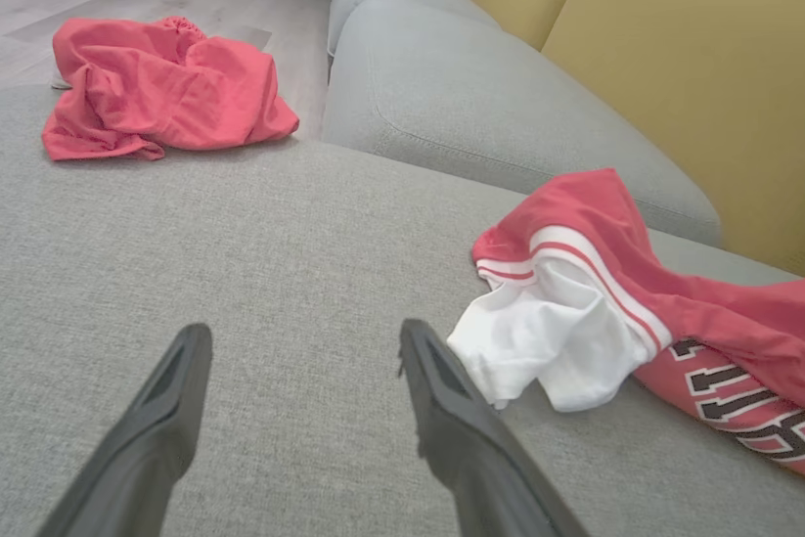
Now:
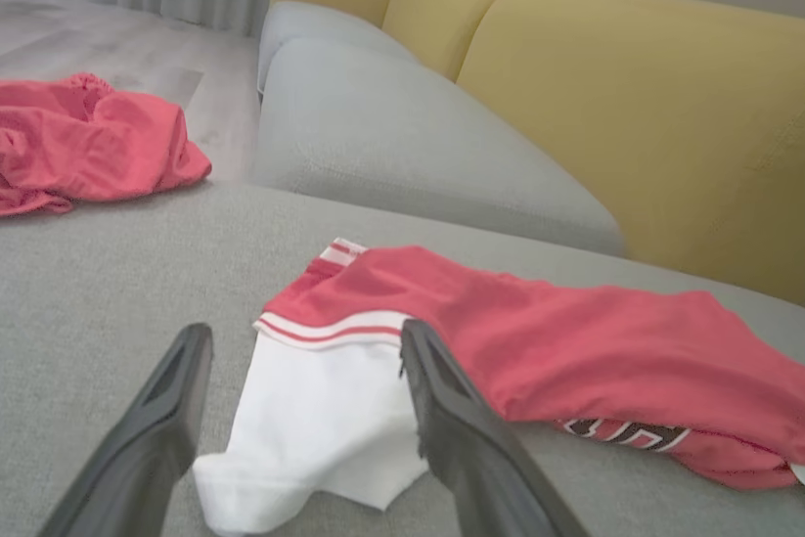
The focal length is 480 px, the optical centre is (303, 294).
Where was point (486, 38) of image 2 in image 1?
[579, 5]
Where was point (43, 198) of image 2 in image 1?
[137, 142]
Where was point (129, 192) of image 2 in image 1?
[221, 142]
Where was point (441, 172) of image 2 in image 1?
[530, 145]
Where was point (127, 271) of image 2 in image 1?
[222, 223]
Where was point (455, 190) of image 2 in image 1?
[544, 165]
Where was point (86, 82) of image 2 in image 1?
[179, 26]
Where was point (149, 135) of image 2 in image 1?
[241, 84]
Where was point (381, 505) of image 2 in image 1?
hidden
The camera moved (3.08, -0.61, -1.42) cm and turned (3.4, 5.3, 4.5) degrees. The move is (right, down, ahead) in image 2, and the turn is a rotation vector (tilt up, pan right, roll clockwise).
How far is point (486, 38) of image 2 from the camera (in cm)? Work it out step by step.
Match in image 1: (579, 5)
Lens distortion: too large to triangulate
Depth ≈ 140.9 cm
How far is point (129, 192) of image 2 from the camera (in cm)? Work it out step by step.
Match in image 1: (221, 142)
Lens distortion: small
With the camera's turn undone = (221, 142) rotated by (-3.4, -5.3, -4.5) degrees = (166, 179)
Parallax in x = 166 - 129 = 37 px
Pixels from centre = 166 - 303 = -137 px
Depth = (focal length * move right - pixels from centre * move ahead) / parallax = (480 * 3.08 - (-137) * (-1.42)) / 37 = (1478.4 - 194.54) / 37 = 1283.86 / 37 = 34.7 cm
